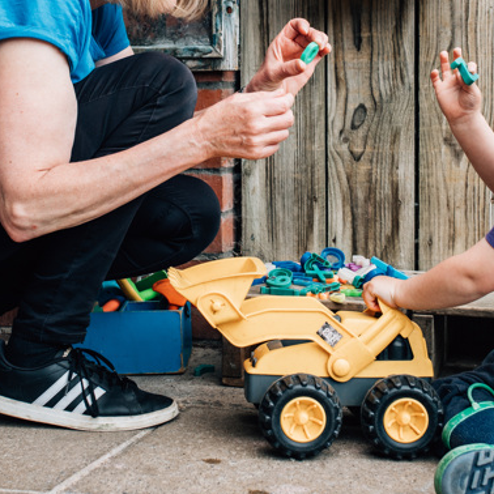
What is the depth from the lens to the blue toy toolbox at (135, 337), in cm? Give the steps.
Opposite edges: (78, 344), (191, 344)
Actual size across the line of sight ≈ 28.0 cm
Size in the image = 191 - 78 = 113 px
Focal length ≈ 900 px
Distance from the camera = focal length × actual size / size in the image = 900 × 28.0 / 113 = 223.0 cm
